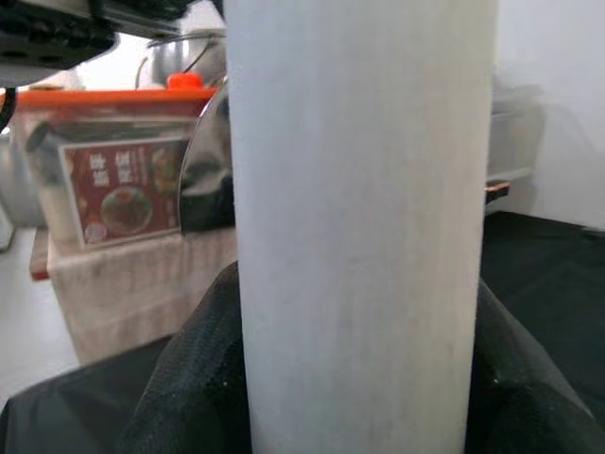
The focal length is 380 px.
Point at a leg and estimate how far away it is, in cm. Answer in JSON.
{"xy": [359, 237], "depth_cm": 5.0}
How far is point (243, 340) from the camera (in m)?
0.062
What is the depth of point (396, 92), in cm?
4.7
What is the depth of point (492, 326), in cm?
6.5
